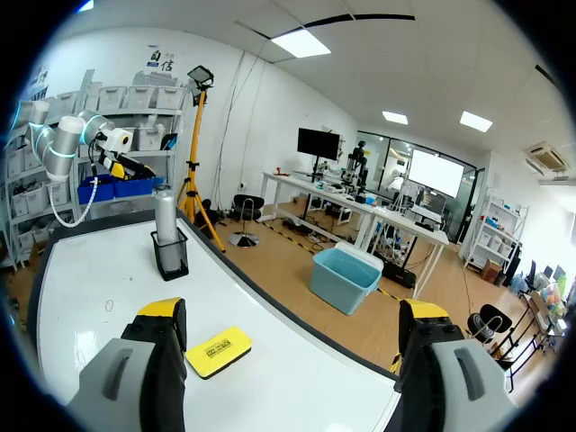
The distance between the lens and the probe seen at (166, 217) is 1 ft.
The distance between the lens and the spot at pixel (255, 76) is 8 ft.
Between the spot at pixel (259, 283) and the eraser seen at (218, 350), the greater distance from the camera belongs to the spot at pixel (259, 283).
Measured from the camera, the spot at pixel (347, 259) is 5 ft away.
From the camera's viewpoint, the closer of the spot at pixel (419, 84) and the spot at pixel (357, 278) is the spot at pixel (357, 278).
